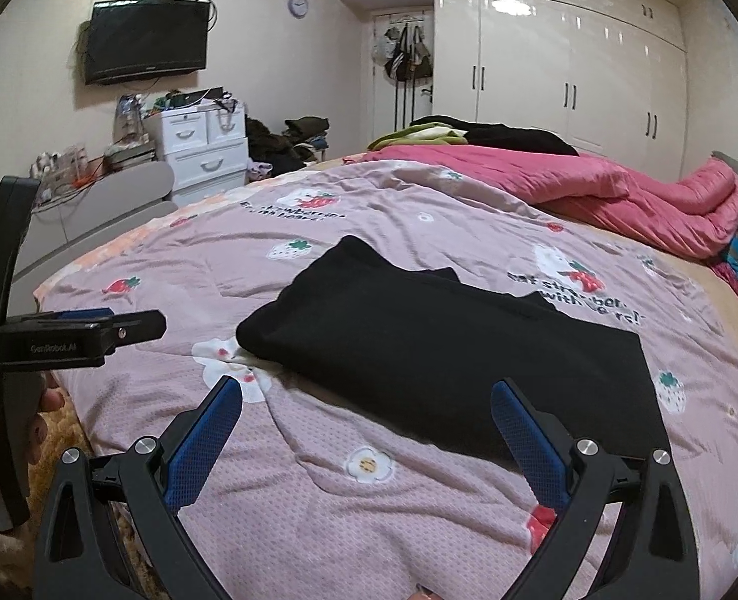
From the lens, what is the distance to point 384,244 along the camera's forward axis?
495 millimetres

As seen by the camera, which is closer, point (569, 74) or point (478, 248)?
point (478, 248)

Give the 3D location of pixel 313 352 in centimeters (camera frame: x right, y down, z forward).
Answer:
(-4.5, 4.3, 24.7)

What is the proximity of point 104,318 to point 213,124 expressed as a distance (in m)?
1.64

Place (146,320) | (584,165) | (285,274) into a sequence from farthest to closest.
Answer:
(584,165)
(285,274)
(146,320)

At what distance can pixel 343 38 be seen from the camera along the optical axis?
7.641 ft

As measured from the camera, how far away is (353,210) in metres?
0.62

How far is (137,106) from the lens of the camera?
101.6 cm

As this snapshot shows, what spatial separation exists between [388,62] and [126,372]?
354.0cm

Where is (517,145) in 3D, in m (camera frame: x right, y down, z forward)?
(0.534, -0.552, 0.916)

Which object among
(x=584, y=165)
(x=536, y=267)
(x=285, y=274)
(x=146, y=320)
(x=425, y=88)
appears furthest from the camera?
(x=425, y=88)

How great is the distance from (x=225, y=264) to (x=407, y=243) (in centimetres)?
28.9

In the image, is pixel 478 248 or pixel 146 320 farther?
pixel 478 248

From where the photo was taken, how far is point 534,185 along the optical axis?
29.24 inches

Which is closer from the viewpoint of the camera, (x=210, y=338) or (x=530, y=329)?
(x=210, y=338)

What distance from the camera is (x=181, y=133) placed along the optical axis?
114.9 centimetres

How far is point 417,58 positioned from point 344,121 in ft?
3.48

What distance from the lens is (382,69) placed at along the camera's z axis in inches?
107.05

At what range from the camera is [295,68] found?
2.01 m

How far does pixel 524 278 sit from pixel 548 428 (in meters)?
0.41

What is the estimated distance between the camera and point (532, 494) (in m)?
0.16

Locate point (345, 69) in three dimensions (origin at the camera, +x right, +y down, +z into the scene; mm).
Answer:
(-241, -2414, 2575)

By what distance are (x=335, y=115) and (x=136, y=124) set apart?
210.4cm
